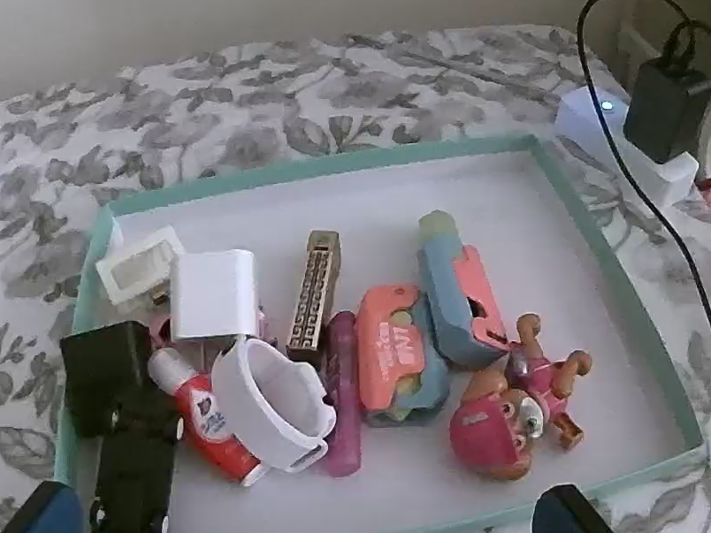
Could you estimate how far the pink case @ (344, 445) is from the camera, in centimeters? approximately 23.5 cm
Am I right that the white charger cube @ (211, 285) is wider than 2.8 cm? yes
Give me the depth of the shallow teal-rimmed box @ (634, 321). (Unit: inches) approximately 9.9 in
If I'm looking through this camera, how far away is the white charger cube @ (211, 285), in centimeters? approximately 25.8 cm
